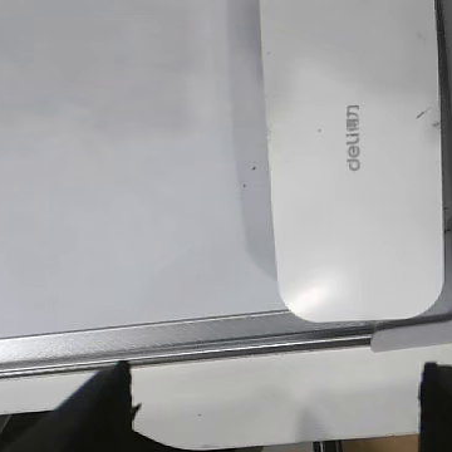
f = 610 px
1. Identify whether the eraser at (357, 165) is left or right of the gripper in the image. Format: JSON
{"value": "right"}
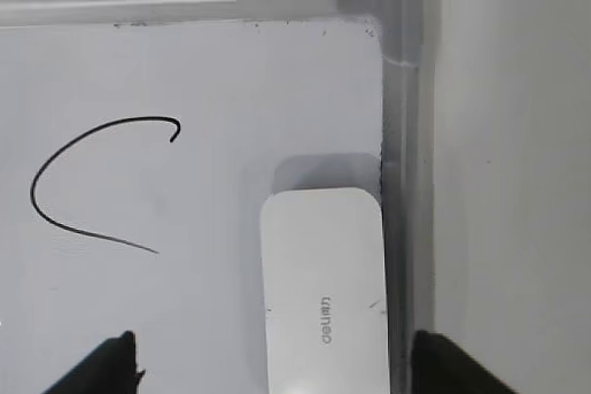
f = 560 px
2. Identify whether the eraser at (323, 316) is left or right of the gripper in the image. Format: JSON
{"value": "right"}
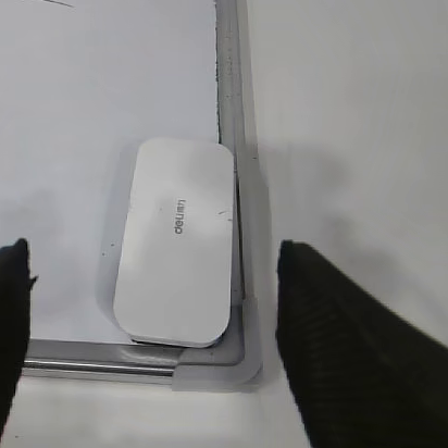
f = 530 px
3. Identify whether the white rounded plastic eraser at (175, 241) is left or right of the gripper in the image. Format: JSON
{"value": "right"}
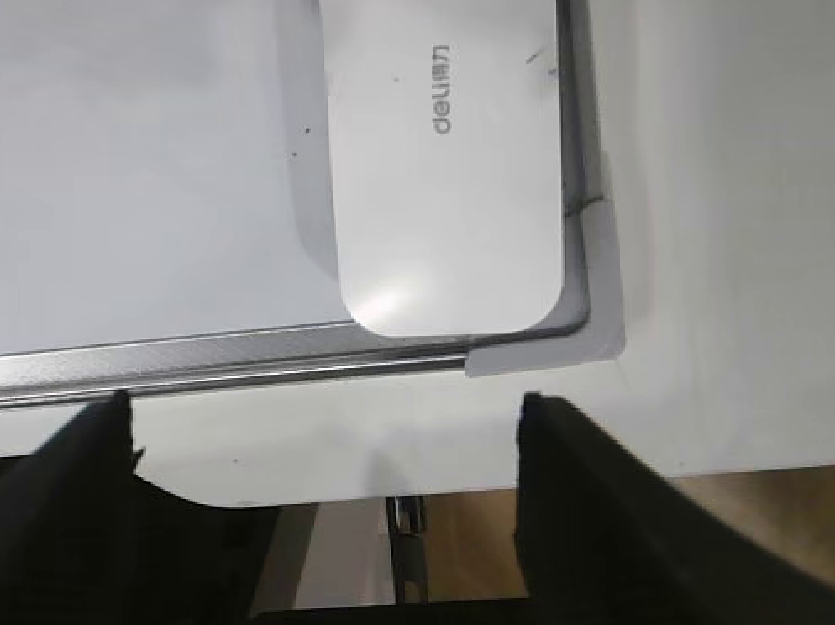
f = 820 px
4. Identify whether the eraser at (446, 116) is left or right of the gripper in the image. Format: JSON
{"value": "right"}
